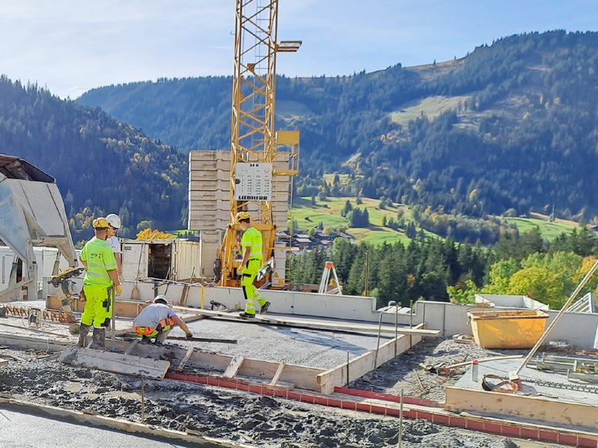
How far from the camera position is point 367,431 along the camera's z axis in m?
7.07

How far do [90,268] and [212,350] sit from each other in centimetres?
231

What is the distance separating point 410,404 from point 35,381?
490cm

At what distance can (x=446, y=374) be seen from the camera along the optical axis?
400 inches

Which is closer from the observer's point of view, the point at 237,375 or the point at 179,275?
the point at 237,375

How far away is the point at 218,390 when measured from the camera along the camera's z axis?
8.59m

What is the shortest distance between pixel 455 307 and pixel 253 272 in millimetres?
4049

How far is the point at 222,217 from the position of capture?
2933cm

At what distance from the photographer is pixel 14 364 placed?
934cm

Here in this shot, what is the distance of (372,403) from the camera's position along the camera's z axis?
811 centimetres

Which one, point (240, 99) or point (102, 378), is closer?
point (102, 378)

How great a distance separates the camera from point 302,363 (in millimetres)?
9994

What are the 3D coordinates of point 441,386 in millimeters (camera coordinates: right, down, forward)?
(2071, 2359, 9651)

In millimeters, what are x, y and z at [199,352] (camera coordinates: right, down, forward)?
(-1505, 1937, 9878)

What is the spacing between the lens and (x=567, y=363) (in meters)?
9.91

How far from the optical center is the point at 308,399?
831 centimetres

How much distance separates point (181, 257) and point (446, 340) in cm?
1675

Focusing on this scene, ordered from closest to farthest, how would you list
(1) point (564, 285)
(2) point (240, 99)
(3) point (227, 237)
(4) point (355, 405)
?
(4) point (355, 405) < (3) point (227, 237) < (2) point (240, 99) < (1) point (564, 285)

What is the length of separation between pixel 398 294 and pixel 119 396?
68.8 m

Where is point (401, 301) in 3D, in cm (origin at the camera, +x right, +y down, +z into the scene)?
(1127, 853, 7337)

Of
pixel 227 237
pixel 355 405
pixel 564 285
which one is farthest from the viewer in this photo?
pixel 564 285

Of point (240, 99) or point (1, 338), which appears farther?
point (240, 99)

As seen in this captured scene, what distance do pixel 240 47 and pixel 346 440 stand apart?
2187 centimetres
